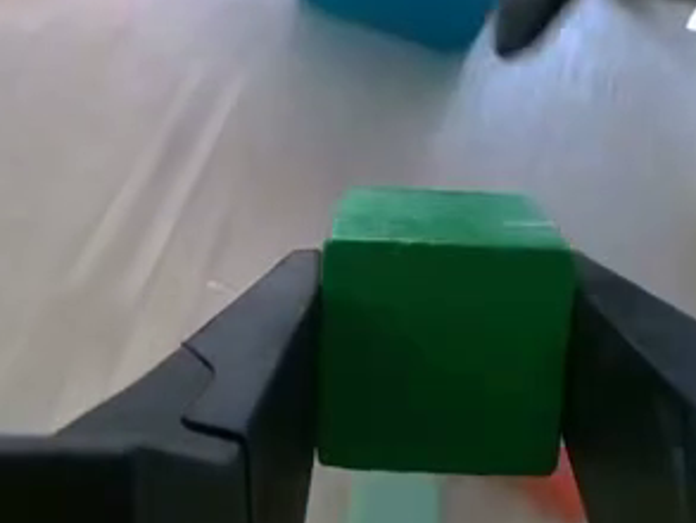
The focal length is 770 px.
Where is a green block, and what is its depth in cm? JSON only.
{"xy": [445, 329], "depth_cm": 8.8}
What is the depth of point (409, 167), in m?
0.378
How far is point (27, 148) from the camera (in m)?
0.342
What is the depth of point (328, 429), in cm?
9.0
